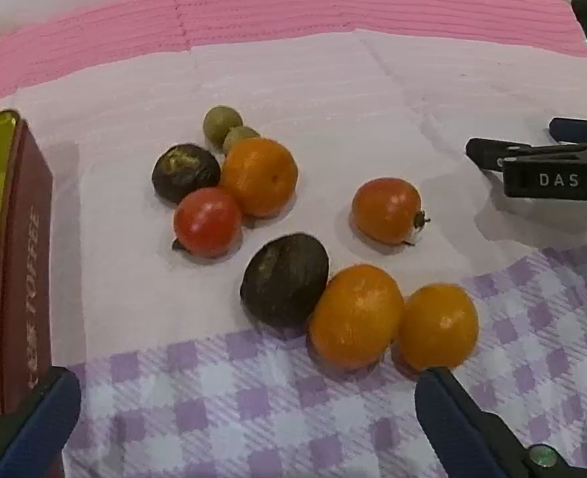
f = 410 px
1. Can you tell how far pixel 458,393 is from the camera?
about 89 millimeters
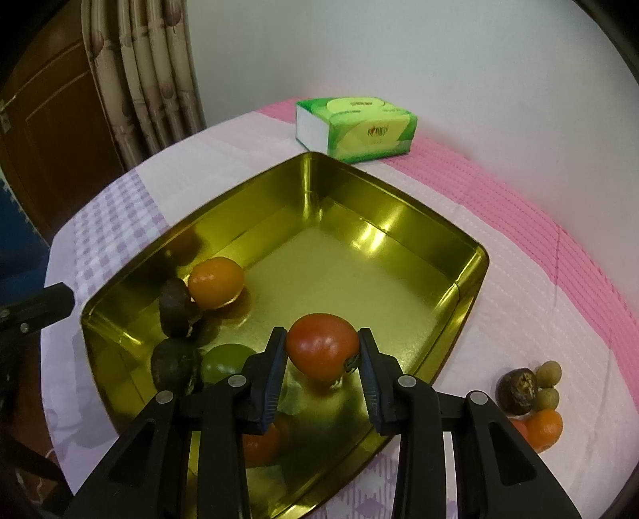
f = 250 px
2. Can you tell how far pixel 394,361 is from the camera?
about 90 millimeters
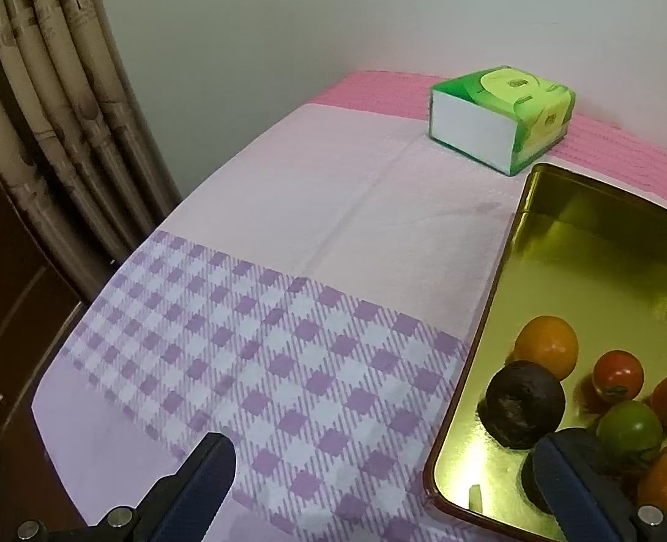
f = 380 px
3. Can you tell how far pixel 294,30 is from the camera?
about 554 millimeters
